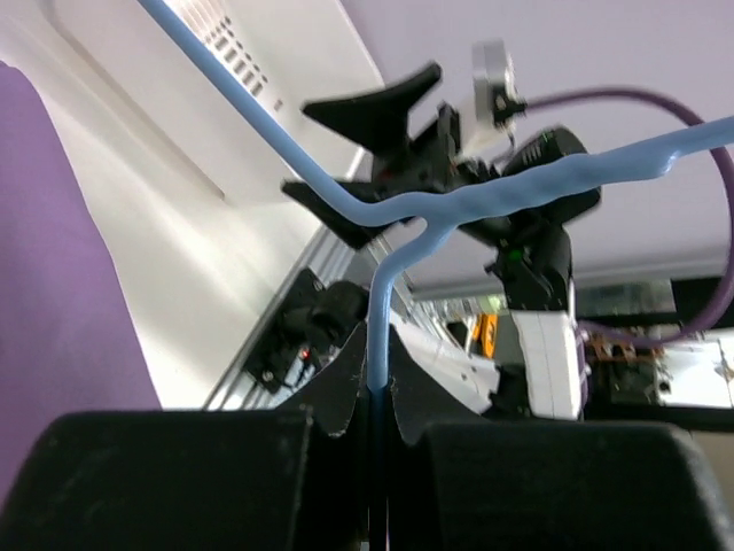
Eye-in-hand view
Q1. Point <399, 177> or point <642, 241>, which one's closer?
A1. Point <399, 177>.

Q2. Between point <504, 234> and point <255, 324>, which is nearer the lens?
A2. Point <504, 234>.

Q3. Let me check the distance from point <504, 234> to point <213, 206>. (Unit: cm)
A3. Around 38.6 centimetres.

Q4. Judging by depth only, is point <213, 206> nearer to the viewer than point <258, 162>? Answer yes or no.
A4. No.

